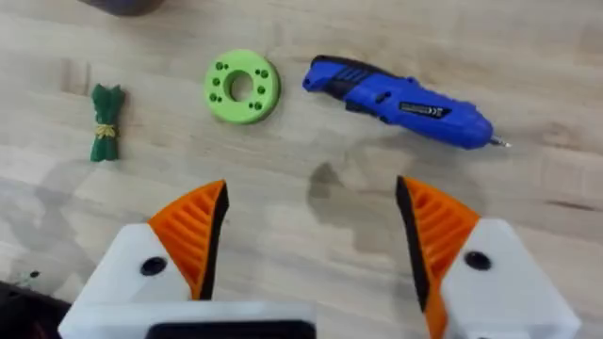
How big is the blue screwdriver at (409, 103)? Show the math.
Actual size ≈ 19.8 cm
Endpoints: (310, 70), (493, 131)
Size in the image = √((493 - 310)² + (131 - 70)²) = 193 px
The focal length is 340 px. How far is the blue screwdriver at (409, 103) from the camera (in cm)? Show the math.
Distance from the camera = focal length · actual size / size in the image = 340 · 19.8 / 193 = 34.9 cm
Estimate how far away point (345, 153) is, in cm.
40.7
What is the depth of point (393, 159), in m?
0.397
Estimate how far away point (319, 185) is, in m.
0.413
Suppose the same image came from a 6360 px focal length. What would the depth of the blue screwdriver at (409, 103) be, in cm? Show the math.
Distance from the camera = focal length · actual size / size in the image = 6360 · 19.8 / 193 = 652.5 cm
